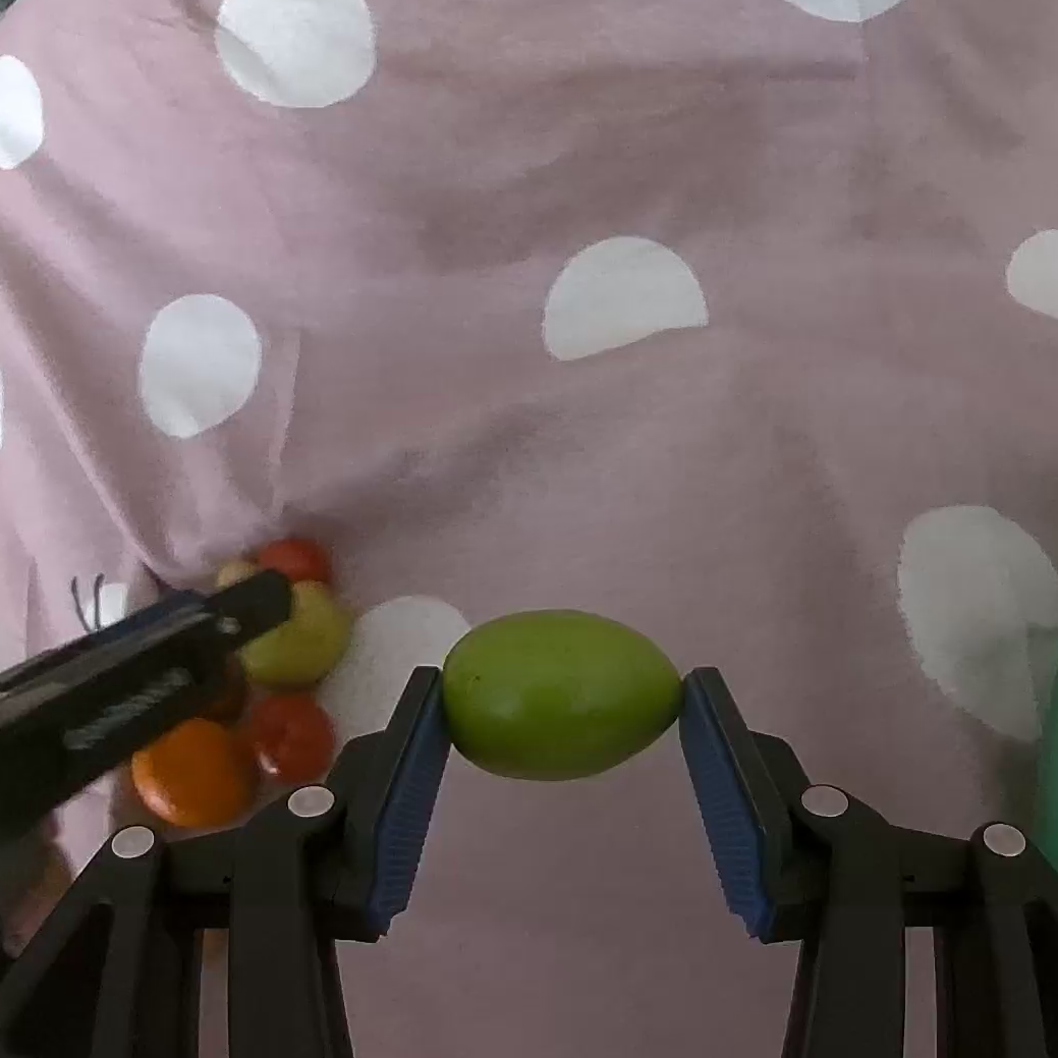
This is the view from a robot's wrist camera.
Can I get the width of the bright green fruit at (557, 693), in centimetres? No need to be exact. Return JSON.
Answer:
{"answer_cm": 4}
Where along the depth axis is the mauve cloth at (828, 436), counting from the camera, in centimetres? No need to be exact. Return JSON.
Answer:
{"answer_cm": 16}
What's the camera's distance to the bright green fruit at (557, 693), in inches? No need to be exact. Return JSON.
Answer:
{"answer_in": 4}
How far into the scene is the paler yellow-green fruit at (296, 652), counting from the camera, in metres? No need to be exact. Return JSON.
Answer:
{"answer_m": 0.20}
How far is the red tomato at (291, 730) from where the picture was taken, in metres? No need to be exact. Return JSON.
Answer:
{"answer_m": 0.18}
